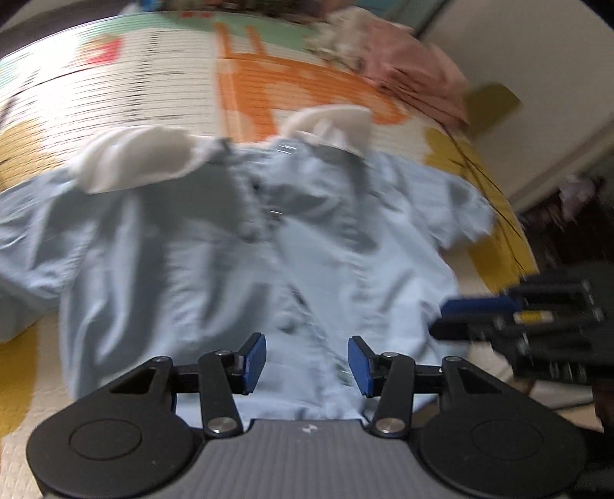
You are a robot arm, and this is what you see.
Of the spot at (x=440, y=79) and the light blue shirt near (x=238, y=245), the shallower in depth is the light blue shirt near (x=238, y=245).
Of the spot at (x=210, y=90) and the spot at (x=511, y=178), nearest the camera position is the spot at (x=210, y=90).
Between the spot at (x=116, y=255) and the spot at (x=261, y=174), the greater distance from the camera belongs to the spot at (x=261, y=174).
The segment joining the spot at (x=261, y=174) and the light blue shirt near (x=238, y=245) has a length of 7.8 centimetres.
The camera is separated from the spot at (x=400, y=204) by 30.4 centimetres.
The spot at (x=210, y=90) lies at a distance from the spot at (x=511, y=178) of about 179.4 centimetres.
The spot at (x=149, y=84) appears at a camera distance of 27.9 centimetres.
